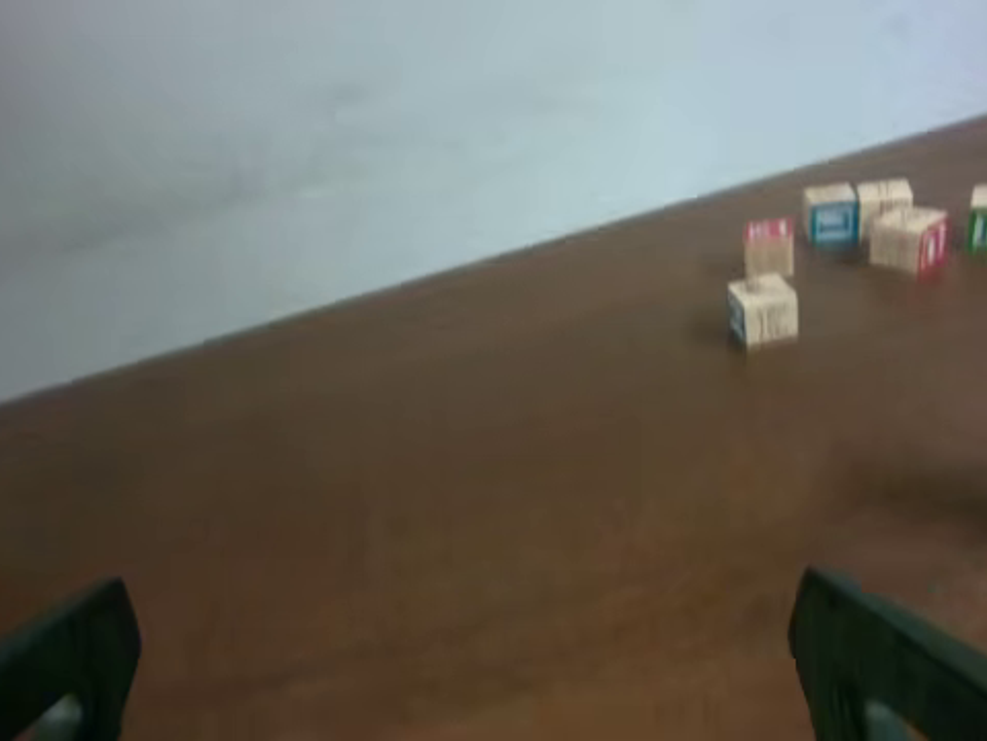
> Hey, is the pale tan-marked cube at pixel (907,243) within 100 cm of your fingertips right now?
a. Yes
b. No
a. Yes
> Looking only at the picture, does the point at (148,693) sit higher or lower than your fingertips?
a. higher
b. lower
b. lower
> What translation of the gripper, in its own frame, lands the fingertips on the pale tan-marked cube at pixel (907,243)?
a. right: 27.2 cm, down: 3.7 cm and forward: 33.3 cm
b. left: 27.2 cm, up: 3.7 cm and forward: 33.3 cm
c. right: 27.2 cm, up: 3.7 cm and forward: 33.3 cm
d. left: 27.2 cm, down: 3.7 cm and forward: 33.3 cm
a. right: 27.2 cm, down: 3.7 cm and forward: 33.3 cm
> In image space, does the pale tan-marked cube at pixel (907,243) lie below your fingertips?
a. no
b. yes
a. no
